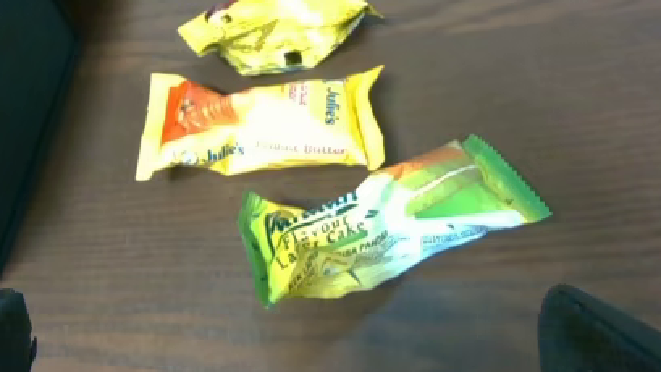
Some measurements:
Q1. Is this statement true or false: the green packet at <430, 202> is not to the right of the yellow packet at <293, 123>?
A1. False.

Q2. If I exchange the positions of the yellow packet at <293, 123> and the green packet at <430, 202>, which way does the green packet at <430, 202> travel in this photo, right or left?
A2. Left.

Q3. If objects in the photo were listed from top to bottom, which of the yellow packet at <293, 123> or the green packet at <430, 202> would come later?
A3. The green packet.

